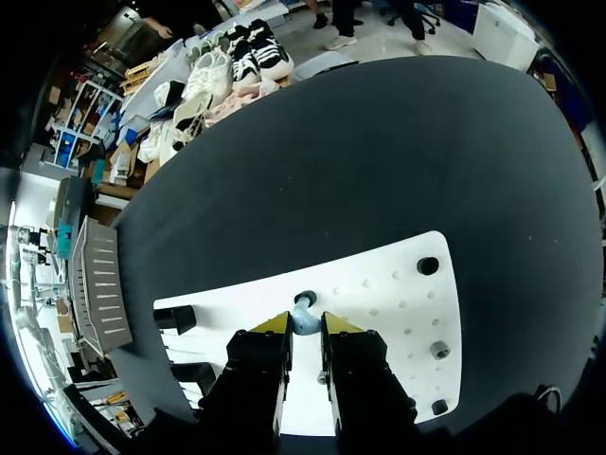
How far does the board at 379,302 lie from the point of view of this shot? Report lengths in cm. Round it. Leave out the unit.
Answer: 12
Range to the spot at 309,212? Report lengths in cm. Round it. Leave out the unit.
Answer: 14
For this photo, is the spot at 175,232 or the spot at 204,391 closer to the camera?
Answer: spot at 204,391
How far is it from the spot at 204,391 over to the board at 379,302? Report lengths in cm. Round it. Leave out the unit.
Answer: 16
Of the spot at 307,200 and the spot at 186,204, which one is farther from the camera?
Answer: spot at 186,204
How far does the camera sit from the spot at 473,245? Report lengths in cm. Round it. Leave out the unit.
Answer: 11
